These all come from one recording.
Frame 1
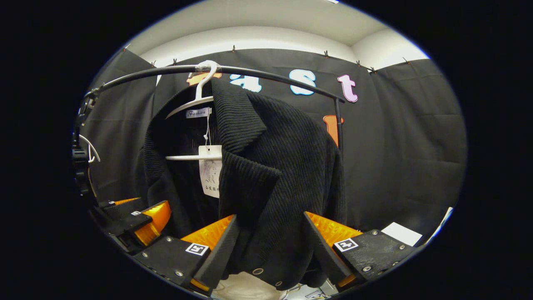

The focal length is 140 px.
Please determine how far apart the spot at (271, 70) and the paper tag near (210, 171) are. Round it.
about 0.91 m

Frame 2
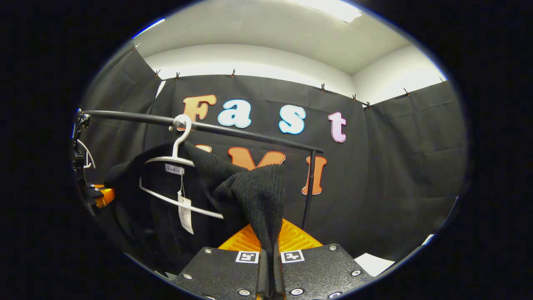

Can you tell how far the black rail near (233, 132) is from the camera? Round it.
about 0.30 m

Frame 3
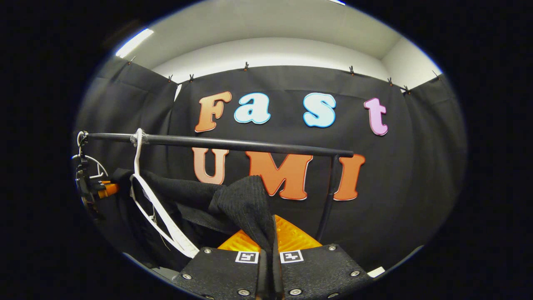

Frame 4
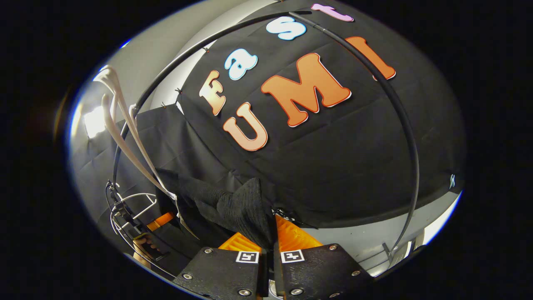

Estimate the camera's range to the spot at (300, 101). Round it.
about 0.57 m

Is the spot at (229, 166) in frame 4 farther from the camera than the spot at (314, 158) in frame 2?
yes

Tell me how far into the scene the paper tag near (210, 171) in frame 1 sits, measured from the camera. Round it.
about 0.21 m

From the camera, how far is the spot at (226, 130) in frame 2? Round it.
about 0.29 m

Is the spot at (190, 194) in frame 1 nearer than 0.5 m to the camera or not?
yes

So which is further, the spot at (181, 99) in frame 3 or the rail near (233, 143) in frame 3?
the spot at (181, 99) in frame 3

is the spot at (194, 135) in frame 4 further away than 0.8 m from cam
yes

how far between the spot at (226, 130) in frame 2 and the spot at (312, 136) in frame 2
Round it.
about 0.76 m

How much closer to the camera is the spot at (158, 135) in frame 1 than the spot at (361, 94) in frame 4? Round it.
0.24 m

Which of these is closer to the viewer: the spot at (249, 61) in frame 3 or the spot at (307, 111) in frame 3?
the spot at (307, 111) in frame 3

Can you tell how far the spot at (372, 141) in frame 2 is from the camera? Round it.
about 1.02 m

